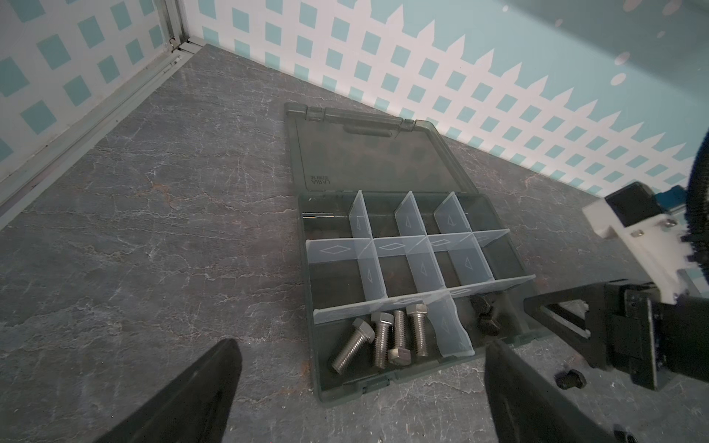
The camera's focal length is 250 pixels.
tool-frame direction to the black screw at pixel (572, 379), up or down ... down
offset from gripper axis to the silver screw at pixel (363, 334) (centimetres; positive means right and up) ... 0.6, -13.0
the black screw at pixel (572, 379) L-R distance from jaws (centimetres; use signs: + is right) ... 27.1
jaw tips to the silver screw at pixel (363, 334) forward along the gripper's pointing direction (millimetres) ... 114
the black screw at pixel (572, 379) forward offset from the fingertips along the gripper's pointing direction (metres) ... 0.127
